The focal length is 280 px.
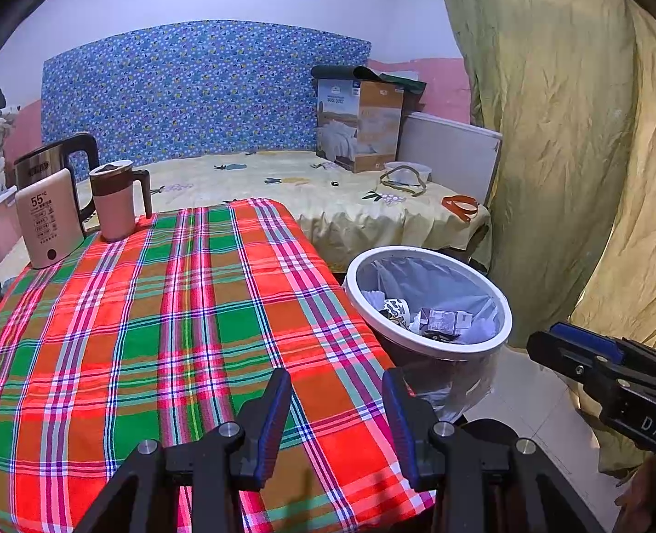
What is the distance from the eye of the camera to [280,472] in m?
0.153

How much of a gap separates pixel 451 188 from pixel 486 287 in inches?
40.10

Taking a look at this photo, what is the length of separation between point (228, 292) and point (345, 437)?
211 millimetres

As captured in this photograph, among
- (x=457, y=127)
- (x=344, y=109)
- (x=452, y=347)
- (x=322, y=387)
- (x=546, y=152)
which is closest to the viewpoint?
(x=322, y=387)

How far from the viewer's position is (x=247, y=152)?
4.871 ft

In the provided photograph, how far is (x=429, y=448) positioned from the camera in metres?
0.062

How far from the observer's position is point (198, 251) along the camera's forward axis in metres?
0.392

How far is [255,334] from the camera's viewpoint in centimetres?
26.7

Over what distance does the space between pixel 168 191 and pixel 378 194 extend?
76.4 centimetres

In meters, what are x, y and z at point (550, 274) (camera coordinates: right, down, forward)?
(0.811, 0.000, 0.803)

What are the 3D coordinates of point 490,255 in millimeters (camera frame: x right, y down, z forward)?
(701, -66, 1087)

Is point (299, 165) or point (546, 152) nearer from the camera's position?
point (546, 152)

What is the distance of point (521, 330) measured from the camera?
36.99 inches

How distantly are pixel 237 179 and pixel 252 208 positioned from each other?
0.612 metres

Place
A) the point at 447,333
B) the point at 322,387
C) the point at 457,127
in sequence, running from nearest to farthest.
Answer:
the point at 322,387, the point at 447,333, the point at 457,127

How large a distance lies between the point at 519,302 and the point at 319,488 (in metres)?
1.095

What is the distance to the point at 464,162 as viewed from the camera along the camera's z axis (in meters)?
1.158

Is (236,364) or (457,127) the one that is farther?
(457,127)

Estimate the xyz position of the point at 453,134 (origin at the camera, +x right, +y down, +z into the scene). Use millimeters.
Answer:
(589, -661, 1174)

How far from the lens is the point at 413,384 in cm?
30.5

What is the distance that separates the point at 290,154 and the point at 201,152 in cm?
50.6

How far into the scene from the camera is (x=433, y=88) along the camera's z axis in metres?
1.265
